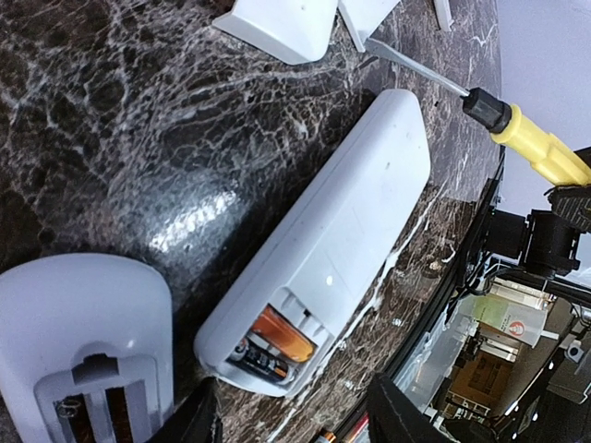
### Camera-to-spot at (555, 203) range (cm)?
Around 11.5 cm

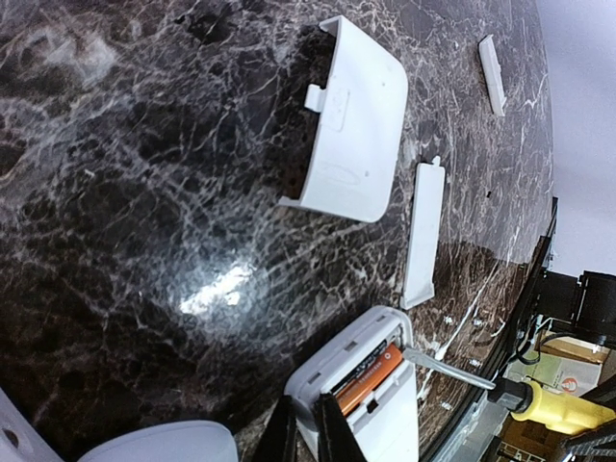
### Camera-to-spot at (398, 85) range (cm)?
Around 9.5 cm

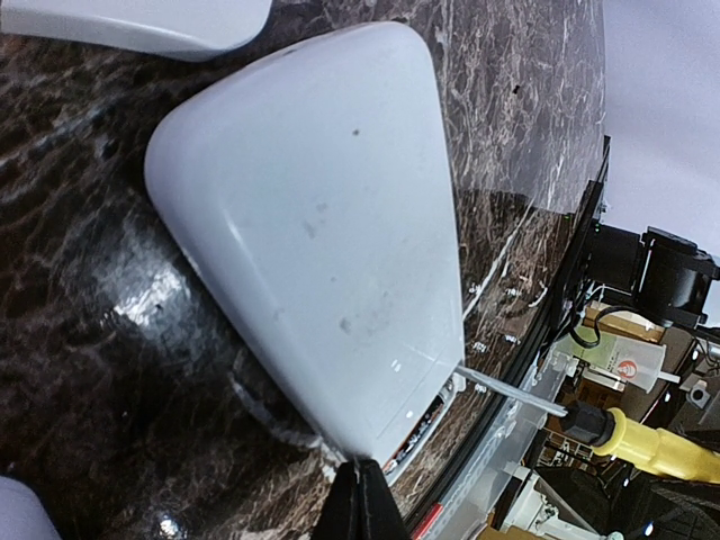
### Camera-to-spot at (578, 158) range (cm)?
Around 27.8 cm

